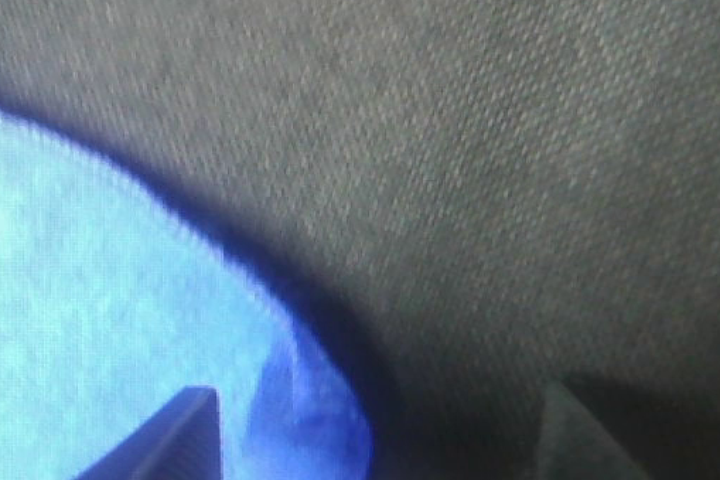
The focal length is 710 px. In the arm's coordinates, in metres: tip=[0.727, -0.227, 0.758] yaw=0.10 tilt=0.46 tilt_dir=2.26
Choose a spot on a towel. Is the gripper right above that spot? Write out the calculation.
Towel: at (77, 303)
Spot straight below the gripper: (385, 429)
Offset right in the image ≈ -0.061 m
Offset up in the image ≈ 0.021 m
Image right, in the arm's axes = (cos(yaw), sin(yaw)) = (cos(0.10), sin(0.10)) = (0.995, 0.100)
Image up, in the arm's axes = (-sin(yaw), cos(yaw)) = (-0.100, 0.995)
Move = offset right × image right + offset up × image up = -0.061 × (0.995, 0.100) + 0.021 × (-0.100, 0.995) = (-0.063, 0.015) m
Target = tip + move = (0.727, -0.227) + (-0.063, 0.015) = (0.664, -0.212) m
Length of the move = √((-0.063)² + 0.015²) = 0.065 m
Lined up (within 0.02 m)? 0.065 ≥ 0.02, so no
